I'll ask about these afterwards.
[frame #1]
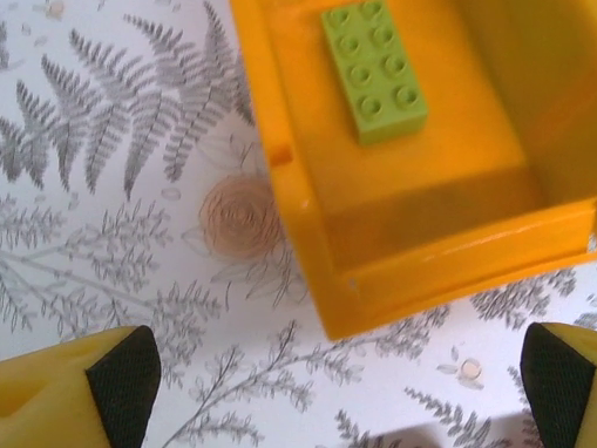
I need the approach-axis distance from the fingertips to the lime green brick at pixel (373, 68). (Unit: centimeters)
That'd be 13.6 cm.
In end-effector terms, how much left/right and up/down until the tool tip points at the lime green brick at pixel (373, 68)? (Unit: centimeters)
Shift 1.7 cm to the right and 2.7 cm up.
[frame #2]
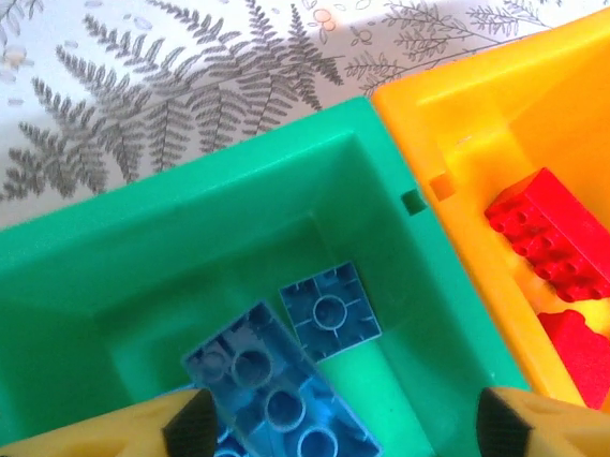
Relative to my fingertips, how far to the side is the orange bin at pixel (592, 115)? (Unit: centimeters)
I'd say 10.8 cm to the right.
